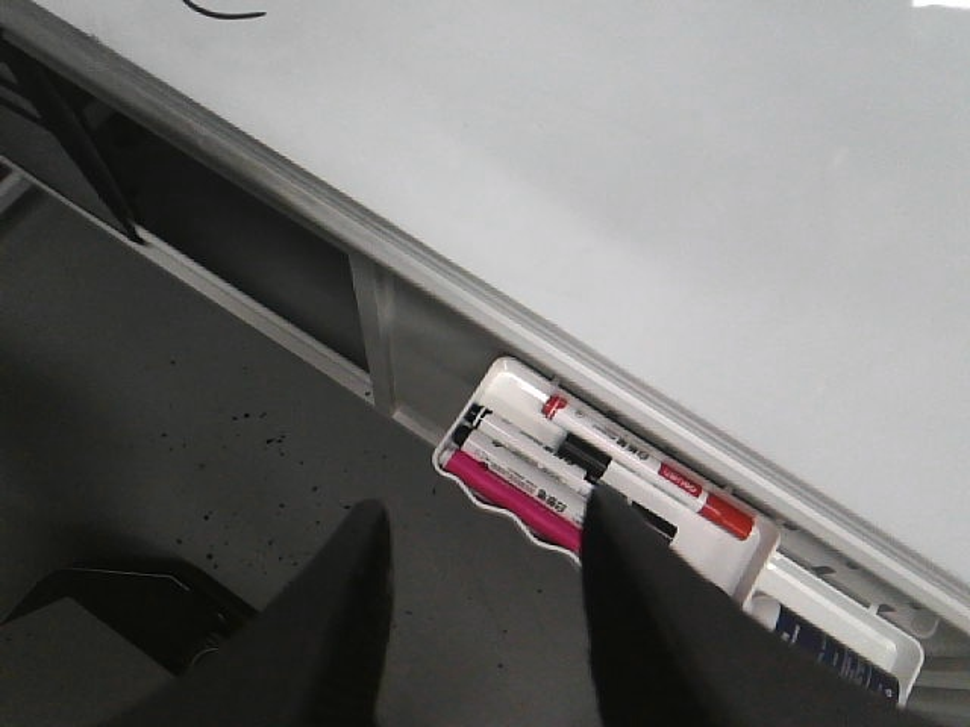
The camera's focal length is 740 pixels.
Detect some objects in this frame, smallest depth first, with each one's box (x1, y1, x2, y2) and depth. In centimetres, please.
pink marker: [443, 450, 580, 554]; 44.5 cm
white marker: [452, 426, 587, 526]; 45.5 cm
red marker: [543, 394, 755, 539]; 46.0 cm
white marker: [464, 404, 593, 498]; 46.1 cm
white plastic tray: [753, 553, 925, 706]; 46.2 cm
white plastic tray: [433, 357, 779, 603]; 47.3 cm

